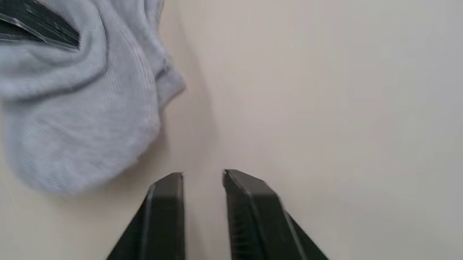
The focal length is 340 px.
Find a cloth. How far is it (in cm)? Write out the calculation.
Location: (80, 110)
Opposite edges: (3, 126), (159, 37)
Apparent size = √((159 − 3)² + (126 − 37)²) = 180 px
True size ≈ 7.6 cm
Distance = focal length × true size / apparent size = 340 × 7.6 / 180 = 14.4 cm
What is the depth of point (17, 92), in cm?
13.0
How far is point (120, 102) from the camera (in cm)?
13.5
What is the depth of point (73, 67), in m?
0.14
